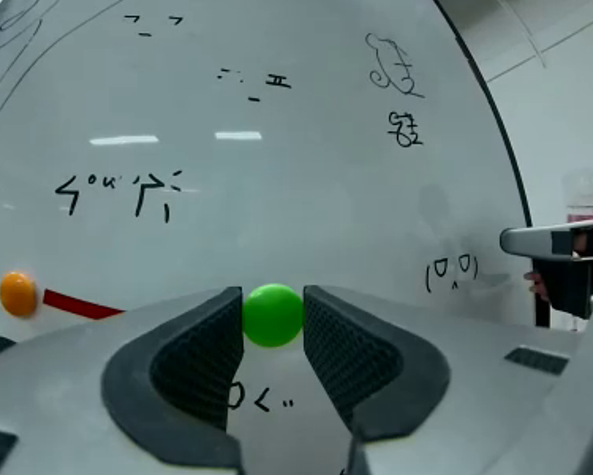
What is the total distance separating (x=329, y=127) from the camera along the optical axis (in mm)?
198

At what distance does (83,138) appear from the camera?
0.404 feet

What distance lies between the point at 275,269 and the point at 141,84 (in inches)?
7.11

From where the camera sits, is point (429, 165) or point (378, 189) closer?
point (378, 189)

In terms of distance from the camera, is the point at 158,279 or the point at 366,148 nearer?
the point at 158,279

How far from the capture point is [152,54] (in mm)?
141

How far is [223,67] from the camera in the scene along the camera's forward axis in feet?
0.540

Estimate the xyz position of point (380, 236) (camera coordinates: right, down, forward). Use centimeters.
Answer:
(7.2, 0.1, 20.7)

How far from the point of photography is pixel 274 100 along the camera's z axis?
7.09 inches

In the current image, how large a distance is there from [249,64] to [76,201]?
0.183 meters

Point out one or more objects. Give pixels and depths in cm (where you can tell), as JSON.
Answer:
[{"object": "whiteboard", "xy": [231, 84], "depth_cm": 16.7}, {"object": "orange magnet", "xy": [18, 295]}, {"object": "small green magnet", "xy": [274, 314], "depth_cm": 12.2}]

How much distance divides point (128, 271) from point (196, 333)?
0.091 m

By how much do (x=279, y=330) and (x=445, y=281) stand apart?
0.192 meters

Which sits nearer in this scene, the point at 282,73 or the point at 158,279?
the point at 158,279

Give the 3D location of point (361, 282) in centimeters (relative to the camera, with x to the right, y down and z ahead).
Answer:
(5.2, 3.7, 19.6)

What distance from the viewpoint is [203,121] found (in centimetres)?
15.7

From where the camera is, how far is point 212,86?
0.161 m

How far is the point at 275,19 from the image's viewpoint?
0.188 meters
